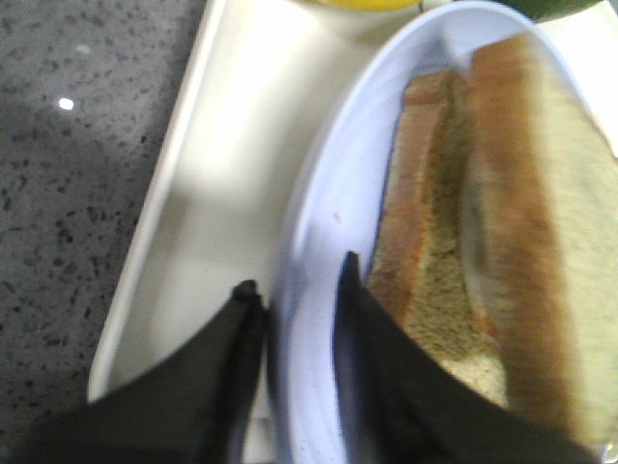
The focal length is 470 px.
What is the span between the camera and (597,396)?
0.117 metres

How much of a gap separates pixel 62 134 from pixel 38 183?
0.013 m

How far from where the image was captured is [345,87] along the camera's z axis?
0.174 m

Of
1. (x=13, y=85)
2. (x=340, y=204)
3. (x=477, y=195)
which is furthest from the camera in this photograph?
(x=340, y=204)

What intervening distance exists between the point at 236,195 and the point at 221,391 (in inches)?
3.23

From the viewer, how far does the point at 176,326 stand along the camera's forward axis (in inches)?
5.44

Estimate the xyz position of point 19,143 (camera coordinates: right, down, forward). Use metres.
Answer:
(-0.069, -0.016, 0.114)

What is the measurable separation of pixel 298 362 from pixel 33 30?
0.114 meters

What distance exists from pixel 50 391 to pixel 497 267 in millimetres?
120

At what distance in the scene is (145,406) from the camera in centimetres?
6.6

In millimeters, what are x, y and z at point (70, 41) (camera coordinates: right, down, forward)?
(-60, -43, 120)

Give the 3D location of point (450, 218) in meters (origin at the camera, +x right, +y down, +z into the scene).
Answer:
(0.048, 0.003, 0.161)

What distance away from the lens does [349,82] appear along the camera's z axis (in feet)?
0.578

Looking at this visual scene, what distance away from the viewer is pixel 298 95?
16.4cm

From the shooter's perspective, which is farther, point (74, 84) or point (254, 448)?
point (254, 448)

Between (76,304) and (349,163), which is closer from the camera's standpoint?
(76,304)

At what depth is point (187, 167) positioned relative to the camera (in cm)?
13.9

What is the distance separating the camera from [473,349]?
16.7cm

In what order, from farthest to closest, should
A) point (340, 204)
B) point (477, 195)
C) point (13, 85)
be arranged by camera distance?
point (340, 204), point (477, 195), point (13, 85)

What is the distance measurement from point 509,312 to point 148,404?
0.309ft

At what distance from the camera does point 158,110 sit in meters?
0.134

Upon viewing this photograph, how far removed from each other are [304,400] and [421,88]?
0.112 m
